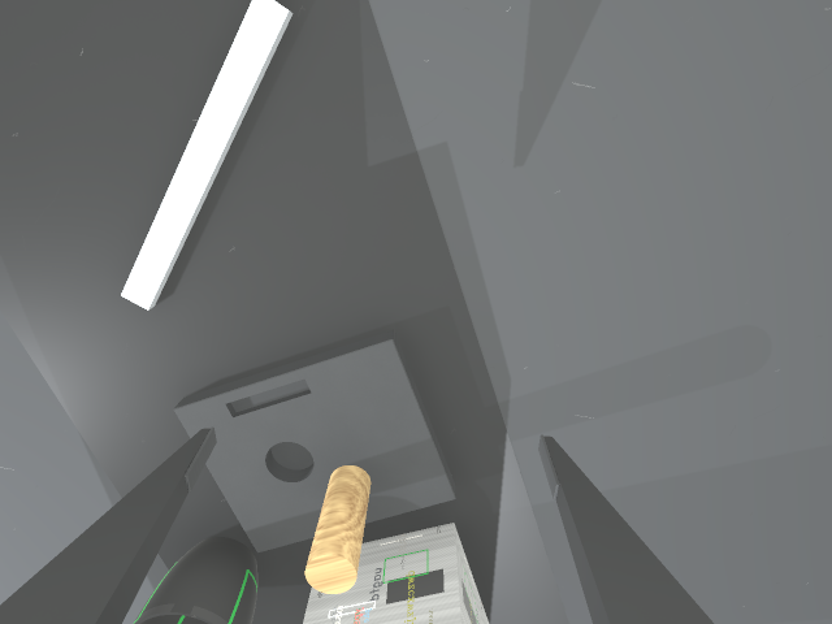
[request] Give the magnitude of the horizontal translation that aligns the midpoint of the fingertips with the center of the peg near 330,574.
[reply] About 80 mm
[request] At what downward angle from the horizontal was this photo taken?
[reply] About 70 degrees
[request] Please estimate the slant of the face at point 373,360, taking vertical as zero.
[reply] About 90 degrees
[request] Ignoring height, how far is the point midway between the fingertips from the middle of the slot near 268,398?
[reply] About 67 mm
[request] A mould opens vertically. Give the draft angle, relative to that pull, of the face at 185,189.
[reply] About 90 degrees
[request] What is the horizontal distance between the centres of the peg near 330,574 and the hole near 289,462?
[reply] About 33 mm
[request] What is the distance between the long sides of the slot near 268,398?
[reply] About 8 mm
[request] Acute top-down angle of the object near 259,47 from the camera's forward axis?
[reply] About 29 degrees
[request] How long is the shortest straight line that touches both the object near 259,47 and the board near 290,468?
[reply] About 49 mm
